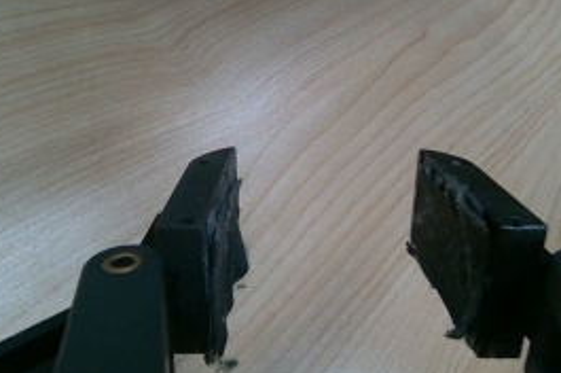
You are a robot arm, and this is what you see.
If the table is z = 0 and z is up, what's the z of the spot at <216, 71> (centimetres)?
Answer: Roughly 0.0 cm
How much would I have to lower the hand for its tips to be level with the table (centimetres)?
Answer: Roughly 5.0 cm
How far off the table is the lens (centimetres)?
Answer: Roughly 14.0 cm
